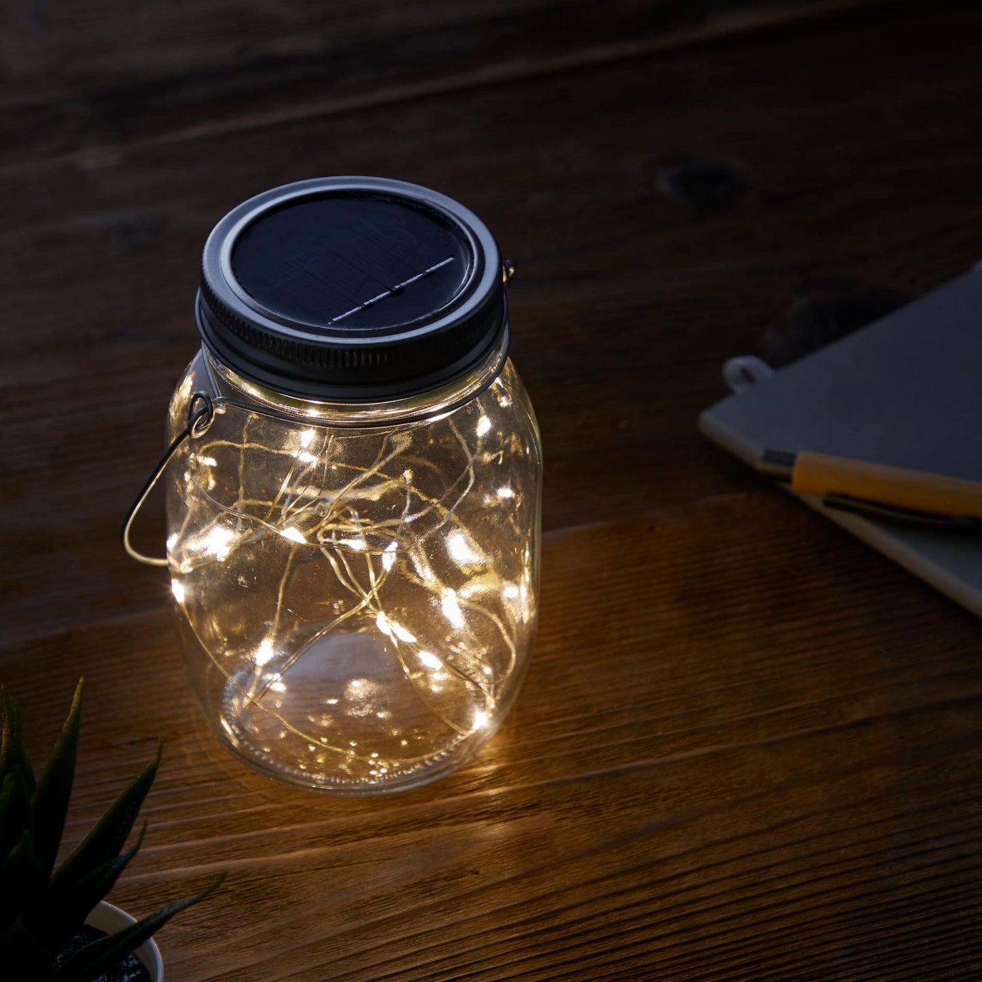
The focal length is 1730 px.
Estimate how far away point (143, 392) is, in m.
0.563
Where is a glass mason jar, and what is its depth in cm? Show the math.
Position in the image: (353, 487)
Endpoints: (353, 178), (357, 792)
Size in the image = √((357 − 353)² + (792 − 178)²) = 614 px
True size ≈ 15.7 cm
Distance = focal length × true size / size in the image = 1730 × 15.7 / 614 = 44.2 cm
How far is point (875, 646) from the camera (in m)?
0.503
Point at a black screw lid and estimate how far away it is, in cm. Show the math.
Position in the image: (353, 289)
Endpoints: (202, 287), (503, 289)
Size in the image = √((503 − 202)² + (289 − 287)²) = 301 px
True size ≈ 6.9 cm
Distance = focal length × true size / size in the image = 1730 × 6.9 / 301 = 39.7 cm
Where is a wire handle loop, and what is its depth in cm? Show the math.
Position in the image: (194, 431)
Endpoints: (129, 553), (205, 392)
Size in the image = √((205 − 129)² + (553 − 392)²) = 178 px
True size ≈ 4.4 cm
Distance = focal length × true size / size in the image = 1730 × 4.4 / 178 = 42.8 cm
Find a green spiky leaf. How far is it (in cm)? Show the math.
Position in the image: (56, 789)
Endpoints: (46, 877), (79, 679)
Size in the image = √((79 − 46)² + (877 − 679)²) = 201 px
True size ≈ 4.3 cm
Distance = focal length × true size / size in the image = 1730 × 4.3 / 201 = 37.0 cm
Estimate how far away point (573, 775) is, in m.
0.468
